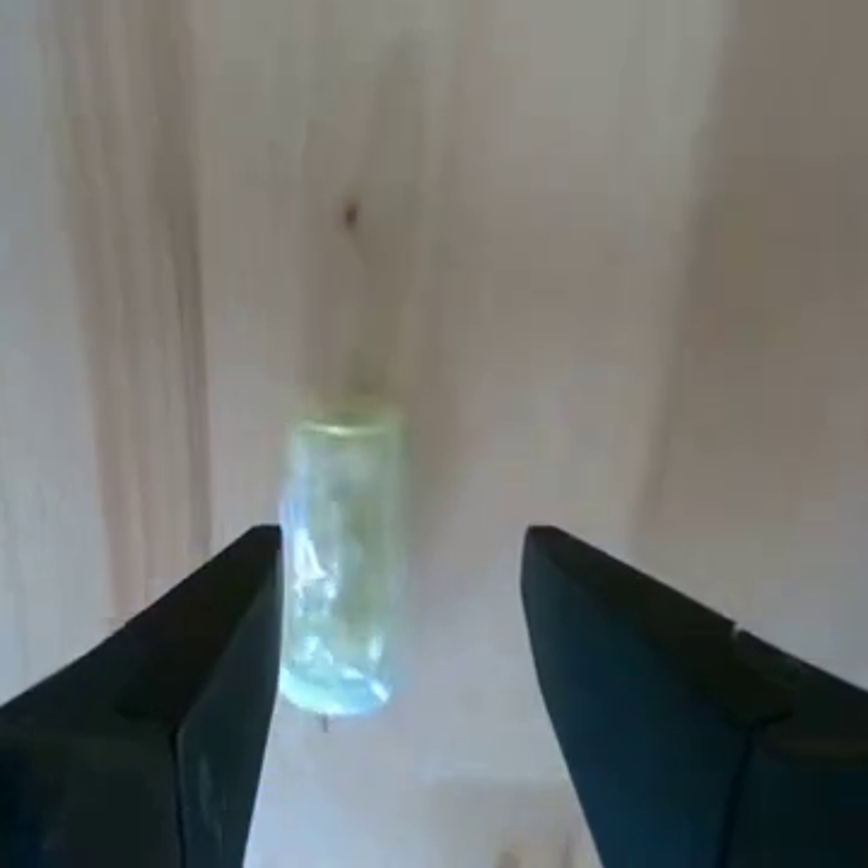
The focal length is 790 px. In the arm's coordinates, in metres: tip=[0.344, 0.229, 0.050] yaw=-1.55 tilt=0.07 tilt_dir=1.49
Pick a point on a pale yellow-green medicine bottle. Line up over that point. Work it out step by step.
Pale yellow-green medicine bottle: pixel (345, 485)
Going straight down, the gripper lands at: (403, 424)
Error right in the image ~ -0.011 m
Error up in the image ~ -0.011 m
Image right, in the arm's axes = (cos(yaw), sin(yaw)) = (cos(-1.55), sin(-1.55)) = (0.021, -1.000)
Image up, in the arm's axes = (-sin(yaw), cos(yaw)) = (1.000, 0.021)
Move = error right * image right + error up * image up = -0.011 * (0.021, -1.000) + (-0.011) * (1.000, 0.021) = (-0.011, 0.011) m
Target = tip + move = (0.344, 0.229) + (-0.011, 0.011) = (0.333, 0.240) m
Length of the move = sqrt((-0.011)**2 + 0.011**2) = 0.016 m
Lined up before moving (within 0.02 m)? 0.016 < 0.02, so yes
